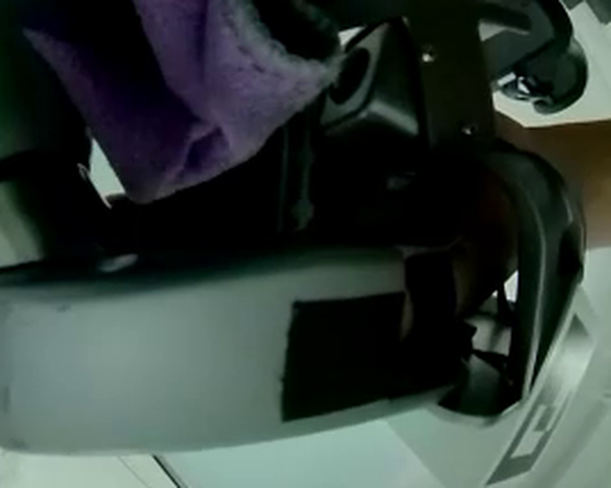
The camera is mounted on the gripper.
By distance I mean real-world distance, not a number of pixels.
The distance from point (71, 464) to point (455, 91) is 6.5 feet.
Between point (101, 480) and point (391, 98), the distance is 6.5 feet.
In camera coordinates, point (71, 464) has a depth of 4.1 feet.
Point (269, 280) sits 0.2 feet from the camera.
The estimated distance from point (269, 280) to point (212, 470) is 5.0 feet.
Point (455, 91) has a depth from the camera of 0.4 feet.
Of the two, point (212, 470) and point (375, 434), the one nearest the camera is point (212, 470).
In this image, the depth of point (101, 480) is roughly 4.3 feet.
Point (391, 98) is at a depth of 0.3 feet.
